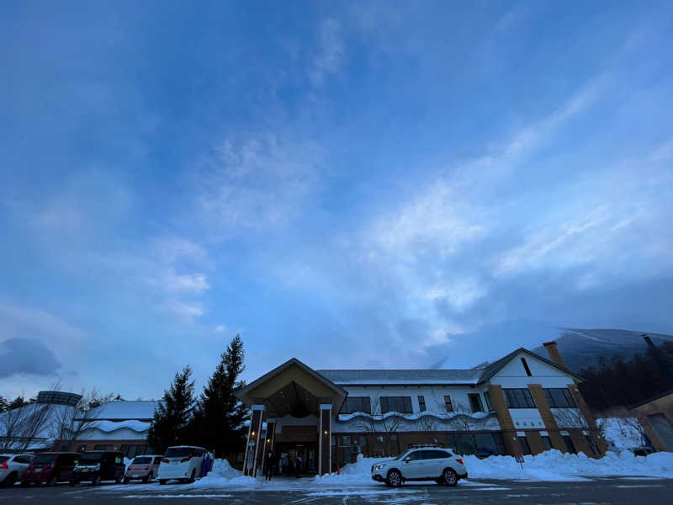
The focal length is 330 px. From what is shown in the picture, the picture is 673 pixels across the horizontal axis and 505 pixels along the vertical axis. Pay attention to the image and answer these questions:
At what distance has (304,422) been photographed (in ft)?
95.4

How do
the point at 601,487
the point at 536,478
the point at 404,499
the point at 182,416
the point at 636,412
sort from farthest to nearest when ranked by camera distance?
the point at 636,412 > the point at 182,416 > the point at 536,478 > the point at 601,487 > the point at 404,499

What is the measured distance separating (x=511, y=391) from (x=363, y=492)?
25430 mm

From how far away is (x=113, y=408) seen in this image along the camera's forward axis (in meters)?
38.8

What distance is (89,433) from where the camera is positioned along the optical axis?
1307 inches

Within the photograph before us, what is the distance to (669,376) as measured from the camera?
226 feet

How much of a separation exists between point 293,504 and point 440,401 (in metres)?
26.1

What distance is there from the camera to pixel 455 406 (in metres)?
32.5

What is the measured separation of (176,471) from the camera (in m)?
17.6

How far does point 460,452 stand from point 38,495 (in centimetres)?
2927

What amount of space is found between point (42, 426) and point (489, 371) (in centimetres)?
4552

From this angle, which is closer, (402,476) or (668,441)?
(402,476)

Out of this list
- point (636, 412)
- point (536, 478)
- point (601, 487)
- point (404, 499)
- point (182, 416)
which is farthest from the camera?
point (636, 412)

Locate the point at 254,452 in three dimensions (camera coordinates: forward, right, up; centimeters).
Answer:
(2077, -524, -1276)

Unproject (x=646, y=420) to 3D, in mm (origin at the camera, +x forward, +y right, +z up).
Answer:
(32625, 31101, -16838)

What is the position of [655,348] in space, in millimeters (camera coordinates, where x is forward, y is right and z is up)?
(75500, 74121, -22168)

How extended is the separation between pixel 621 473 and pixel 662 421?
695 inches

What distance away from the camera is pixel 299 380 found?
2223 centimetres

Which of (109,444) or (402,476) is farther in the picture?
(109,444)

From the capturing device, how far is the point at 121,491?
14312 millimetres

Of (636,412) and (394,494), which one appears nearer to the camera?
(394,494)

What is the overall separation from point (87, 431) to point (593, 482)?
42.2 metres

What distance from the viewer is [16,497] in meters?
12.0
